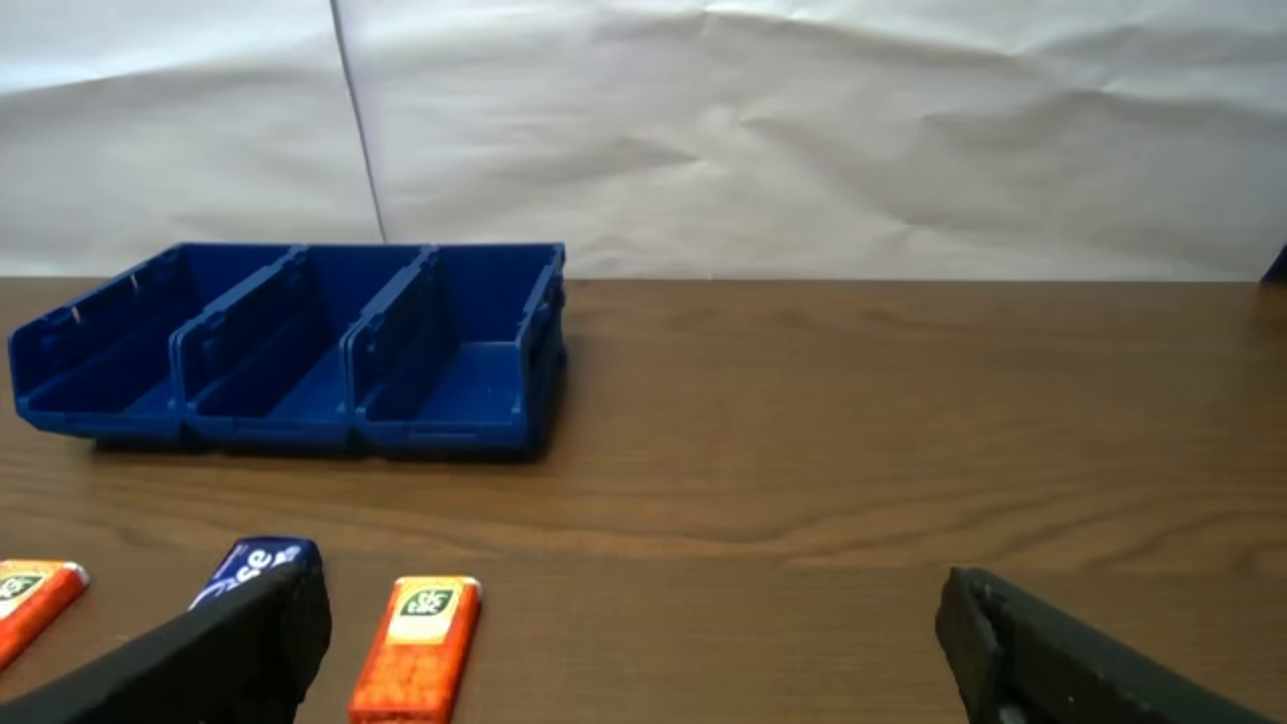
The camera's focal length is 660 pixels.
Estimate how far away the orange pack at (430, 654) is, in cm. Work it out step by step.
Physical size ≈ 4.0 cm
Edges: (372, 639), (464, 664)
Size in pixels = sqrt((464 - 372)^2 + (664 - 639)^2) = 95 px
Distance = focal length * physical size / size in pixels = 660 * 4.0 / 95 = 27.8 cm
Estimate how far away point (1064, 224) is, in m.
0.566
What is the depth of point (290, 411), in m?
0.434
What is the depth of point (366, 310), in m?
0.378
